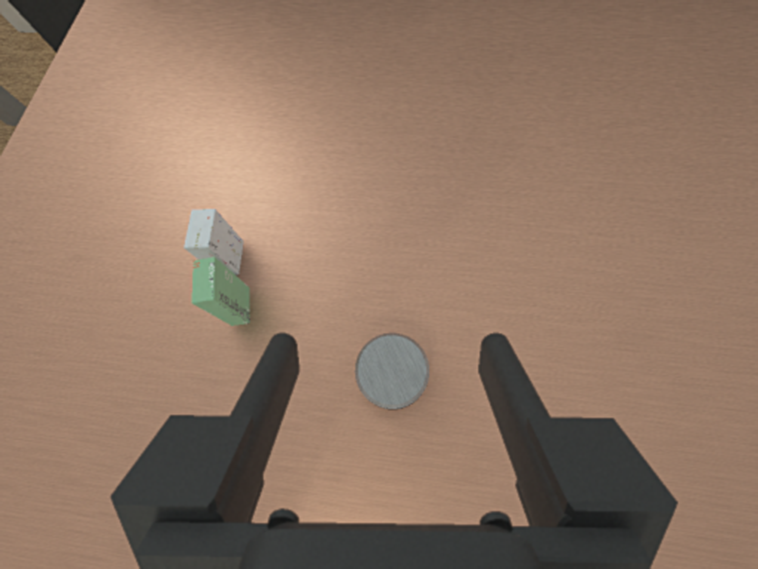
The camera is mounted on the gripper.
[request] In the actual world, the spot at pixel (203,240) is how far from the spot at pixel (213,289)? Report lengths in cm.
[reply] 7.2
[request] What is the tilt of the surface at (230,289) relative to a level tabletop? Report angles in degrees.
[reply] 90
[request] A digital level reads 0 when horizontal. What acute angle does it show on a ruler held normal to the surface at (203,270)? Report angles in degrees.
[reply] 90
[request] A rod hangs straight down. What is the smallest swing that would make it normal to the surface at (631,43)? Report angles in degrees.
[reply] 0
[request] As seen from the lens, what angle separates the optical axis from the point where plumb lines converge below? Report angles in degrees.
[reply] 20
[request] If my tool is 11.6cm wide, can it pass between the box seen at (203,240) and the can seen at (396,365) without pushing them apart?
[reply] Yes
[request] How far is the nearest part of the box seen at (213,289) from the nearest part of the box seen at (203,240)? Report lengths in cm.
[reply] 2.0
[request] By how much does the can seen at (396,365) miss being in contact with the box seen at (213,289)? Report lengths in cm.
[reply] 15.2
